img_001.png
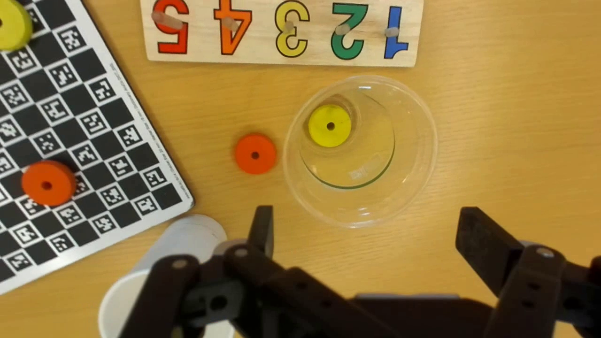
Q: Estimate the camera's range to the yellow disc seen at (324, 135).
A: 30.1cm
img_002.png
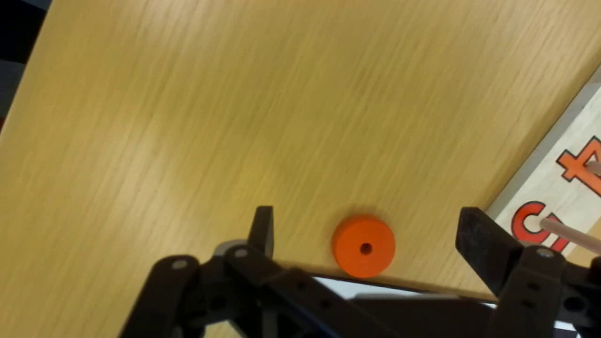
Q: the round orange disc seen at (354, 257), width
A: 3.7cm
